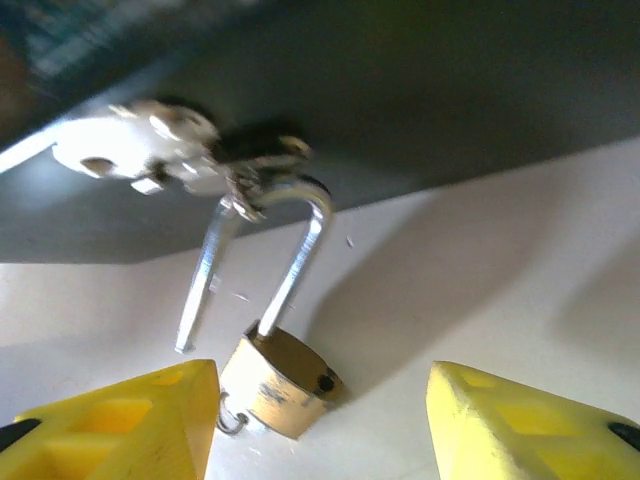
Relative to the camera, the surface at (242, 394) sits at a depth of 104 millimeters.
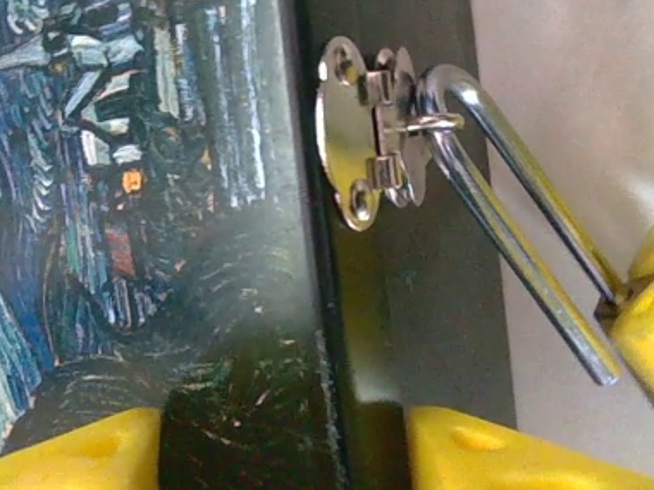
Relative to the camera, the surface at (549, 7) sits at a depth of 140 millimeters.
